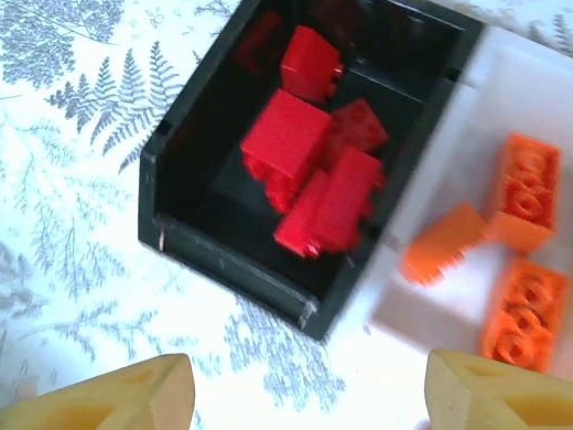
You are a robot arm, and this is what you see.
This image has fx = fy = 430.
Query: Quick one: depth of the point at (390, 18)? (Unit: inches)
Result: about 9.0 inches
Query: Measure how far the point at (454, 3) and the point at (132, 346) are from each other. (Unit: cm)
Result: about 31.9 centimeters
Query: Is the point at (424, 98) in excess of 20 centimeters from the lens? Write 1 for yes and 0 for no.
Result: 1
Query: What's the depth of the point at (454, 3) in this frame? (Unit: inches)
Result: about 11.9 inches
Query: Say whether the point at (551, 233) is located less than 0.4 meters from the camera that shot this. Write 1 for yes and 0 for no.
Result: 1
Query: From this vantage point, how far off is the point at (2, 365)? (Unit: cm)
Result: about 27.0 centimeters
